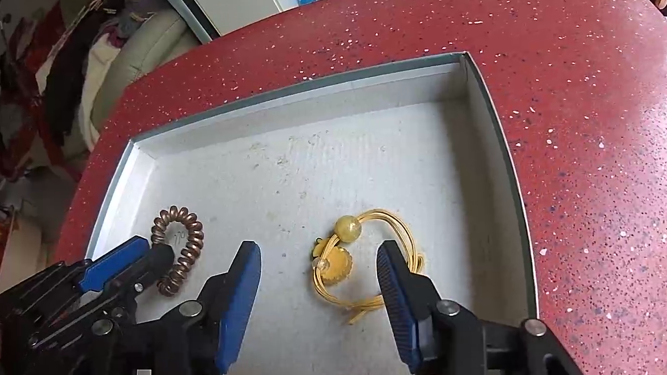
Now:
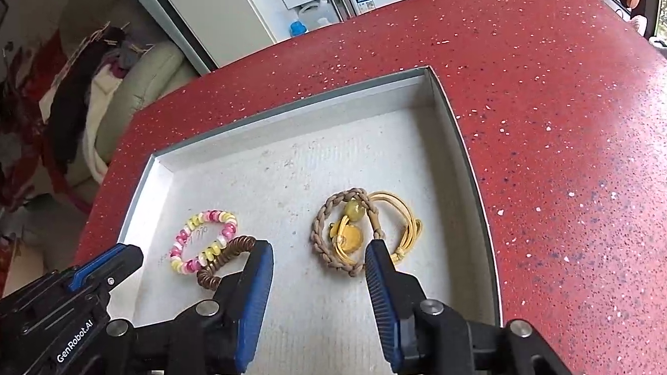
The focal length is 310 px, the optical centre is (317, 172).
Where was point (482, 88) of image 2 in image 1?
[525, 83]
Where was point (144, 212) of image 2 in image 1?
[121, 205]
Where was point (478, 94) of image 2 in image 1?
[520, 91]
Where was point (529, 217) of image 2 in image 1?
[575, 260]
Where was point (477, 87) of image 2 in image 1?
[519, 82]
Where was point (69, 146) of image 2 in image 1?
[66, 117]
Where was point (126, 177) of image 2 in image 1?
[110, 160]
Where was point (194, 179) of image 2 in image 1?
[176, 170]
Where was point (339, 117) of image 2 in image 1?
[349, 107]
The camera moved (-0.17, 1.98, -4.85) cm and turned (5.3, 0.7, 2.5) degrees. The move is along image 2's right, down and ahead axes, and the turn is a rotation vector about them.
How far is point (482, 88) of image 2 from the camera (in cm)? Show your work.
Match in image 1: (525, 83)
Lens distortion: too large to triangulate
Estimated depth ≈ 22.0 cm
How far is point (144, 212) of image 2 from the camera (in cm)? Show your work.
Match in image 1: (121, 205)
Lens distortion: too large to triangulate
Estimated depth ≈ 27.8 cm
